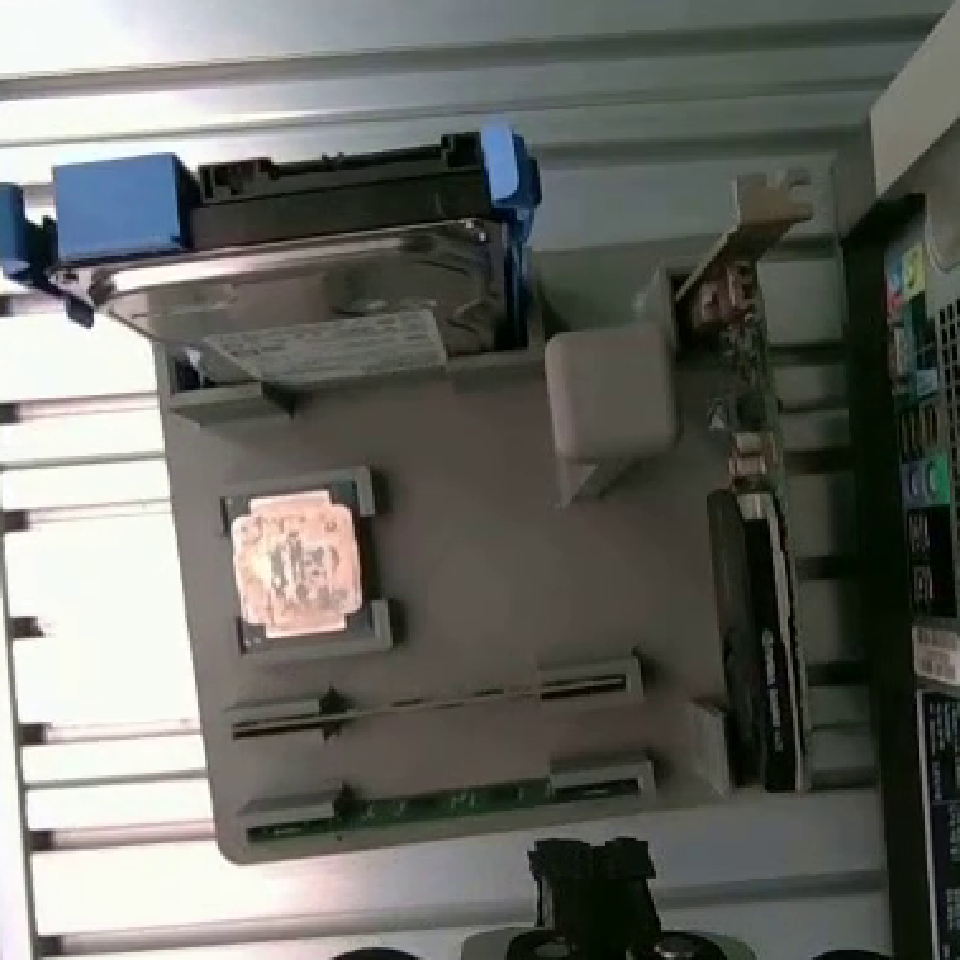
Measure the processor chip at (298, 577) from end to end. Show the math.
Real size ≈ 5.0 cm
Edge pixels: (288, 494), (306, 635)
Size in the image = √((306 - 288)² + (635 - 494)²) = 142 px
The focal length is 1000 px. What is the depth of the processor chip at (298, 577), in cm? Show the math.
Depth = focal length × real size / size in the image = 1000 × 5.0 / 142 = 35.2 cm
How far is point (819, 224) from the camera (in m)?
0.37
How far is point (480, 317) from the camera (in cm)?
28.9
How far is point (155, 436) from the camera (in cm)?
36.8
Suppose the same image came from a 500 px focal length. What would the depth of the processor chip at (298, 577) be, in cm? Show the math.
Depth = focal length × real size / size in the image = 500 × 5.0 / 142 = 17.6 cm
